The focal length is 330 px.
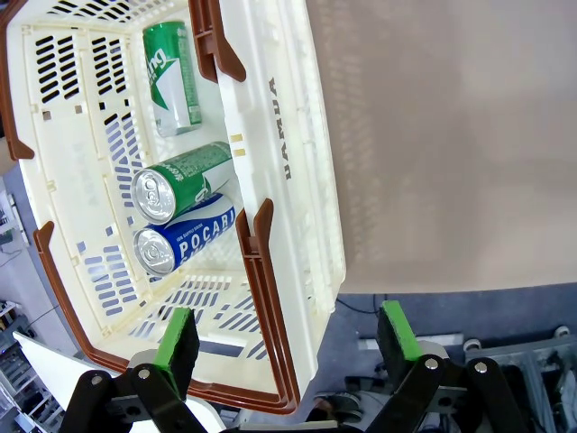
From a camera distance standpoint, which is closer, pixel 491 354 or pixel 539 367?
pixel 539 367

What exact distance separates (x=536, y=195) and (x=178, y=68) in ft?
1.366

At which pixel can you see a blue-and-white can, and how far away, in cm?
[186,235], 31.1 cm

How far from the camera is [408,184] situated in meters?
0.329

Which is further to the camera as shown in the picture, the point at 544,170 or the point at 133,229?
the point at 133,229

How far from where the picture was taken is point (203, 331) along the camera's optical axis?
321 millimetres

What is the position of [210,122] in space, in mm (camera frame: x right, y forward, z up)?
(-92, 372, 120)

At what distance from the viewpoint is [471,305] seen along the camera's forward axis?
4.142 ft

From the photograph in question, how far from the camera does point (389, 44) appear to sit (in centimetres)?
28.2

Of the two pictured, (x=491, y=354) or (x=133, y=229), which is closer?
(x=133, y=229)

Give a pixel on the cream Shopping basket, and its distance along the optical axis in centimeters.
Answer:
(302,161), 26.2 centimeters

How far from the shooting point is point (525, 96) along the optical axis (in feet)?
0.829

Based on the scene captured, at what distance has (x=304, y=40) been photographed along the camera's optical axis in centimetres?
27.7

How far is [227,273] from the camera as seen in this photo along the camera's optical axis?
17.09 inches

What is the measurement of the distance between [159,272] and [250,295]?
115 millimetres

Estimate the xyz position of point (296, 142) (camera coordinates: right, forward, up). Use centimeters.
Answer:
(0.7, 24.8, 6.2)

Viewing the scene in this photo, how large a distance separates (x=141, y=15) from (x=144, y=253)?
0.292 m

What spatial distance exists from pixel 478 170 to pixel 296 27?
0.230 m

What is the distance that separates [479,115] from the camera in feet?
0.913
